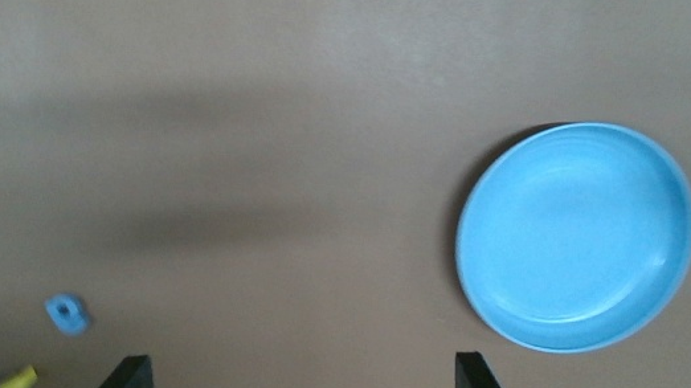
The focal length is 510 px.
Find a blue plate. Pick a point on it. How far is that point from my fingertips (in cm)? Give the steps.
Where the fingertips would meet: at (305, 360), depth ≈ 16.4 cm
Blue plate: at (576, 232), depth ≈ 43.5 cm
Ahead = object depth - fingertip depth = 43.5 - 16.4 = 27.1 cm
Right of the fingertips ≈ 21.3 cm
Down from the fingertips ≈ -1.0 cm
Distance = √(ahead² + right² + down²) = √(27.1² + 21.3² + (-1.0)²) = 34.5 cm
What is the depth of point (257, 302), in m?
0.440
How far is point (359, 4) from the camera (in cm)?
39.4
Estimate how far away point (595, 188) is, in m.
0.429
